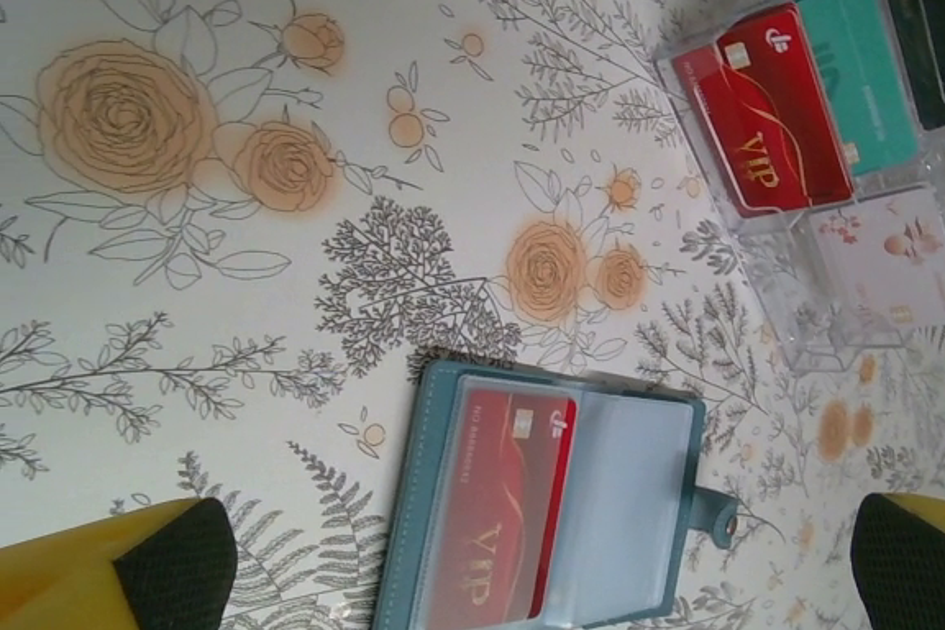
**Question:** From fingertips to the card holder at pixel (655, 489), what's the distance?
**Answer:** Approx. 210 millimeters

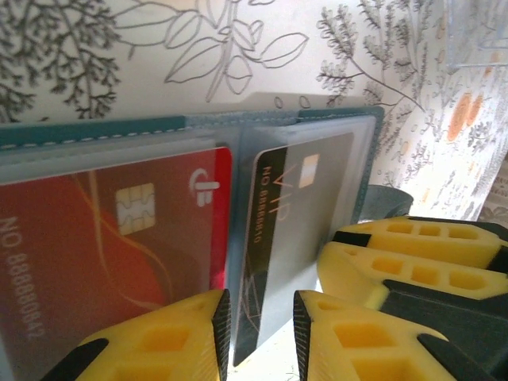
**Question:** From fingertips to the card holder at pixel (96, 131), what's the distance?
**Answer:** Approx. 66 millimeters

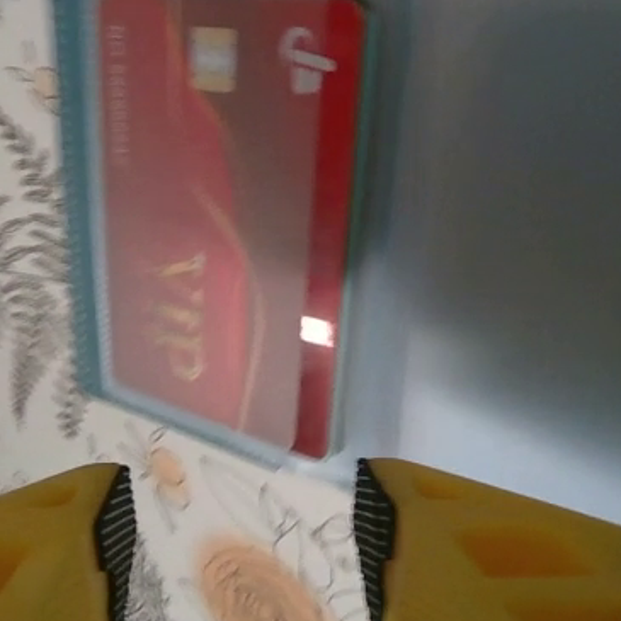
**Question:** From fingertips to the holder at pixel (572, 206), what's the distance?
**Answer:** Approx. 60 millimeters

